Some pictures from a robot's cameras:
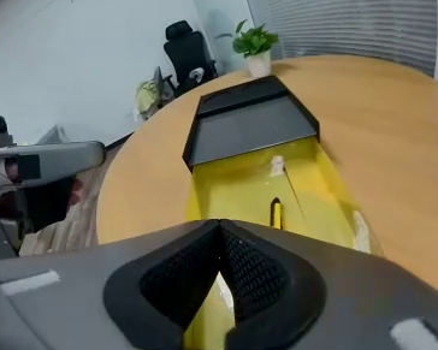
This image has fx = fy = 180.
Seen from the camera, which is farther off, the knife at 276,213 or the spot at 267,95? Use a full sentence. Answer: Looking at the knife at 276,213 and the spot at 267,95, the one further back is the spot at 267,95.
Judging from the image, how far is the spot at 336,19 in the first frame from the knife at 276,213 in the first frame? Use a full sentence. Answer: Between the spot at 336,19 in the first frame and the knife at 276,213 in the first frame, the distance is 855 millimetres.
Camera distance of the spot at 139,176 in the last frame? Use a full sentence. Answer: The range from the camera to the spot at 139,176 in the last frame is 418 millimetres.
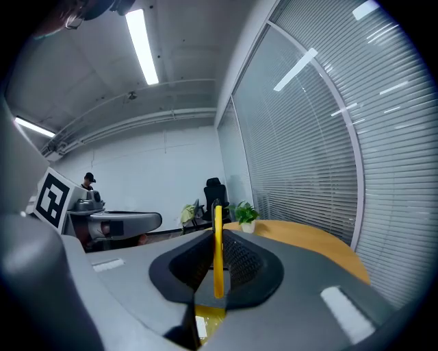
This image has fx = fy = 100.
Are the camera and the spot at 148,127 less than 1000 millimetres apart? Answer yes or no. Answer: no
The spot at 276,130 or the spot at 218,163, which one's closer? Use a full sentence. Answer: Between the spot at 218,163 and the spot at 276,130, the lens is nearest to the spot at 276,130.
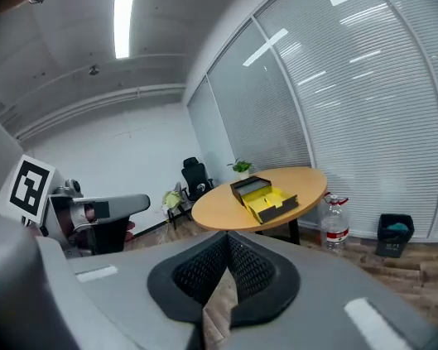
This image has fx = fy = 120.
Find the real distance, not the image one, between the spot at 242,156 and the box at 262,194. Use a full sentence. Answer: The distance from the spot at 242,156 to the box at 262,194 is 1102 millimetres.
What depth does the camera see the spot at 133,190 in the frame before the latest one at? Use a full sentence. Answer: The distance between the lens and the spot at 133,190 in the frame before the latest one is 2212 millimetres.
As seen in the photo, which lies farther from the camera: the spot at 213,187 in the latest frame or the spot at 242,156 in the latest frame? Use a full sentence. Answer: For the spot at 213,187 in the latest frame versus the spot at 242,156 in the latest frame, the deeper object is the spot at 213,187 in the latest frame.
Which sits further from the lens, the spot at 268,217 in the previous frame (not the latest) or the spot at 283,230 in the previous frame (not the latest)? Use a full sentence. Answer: Ranking the spot at 283,230 in the previous frame (not the latest) and the spot at 268,217 in the previous frame (not the latest) by depth, the farther comes out as the spot at 268,217 in the previous frame (not the latest).
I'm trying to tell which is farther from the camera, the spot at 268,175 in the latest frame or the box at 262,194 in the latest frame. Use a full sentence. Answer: From the camera's viewpoint, the farther of the spot at 268,175 in the latest frame and the box at 262,194 in the latest frame is the spot at 268,175 in the latest frame.
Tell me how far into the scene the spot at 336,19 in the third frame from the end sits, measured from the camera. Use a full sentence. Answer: The depth of the spot at 336,19 in the third frame from the end is 503 millimetres.
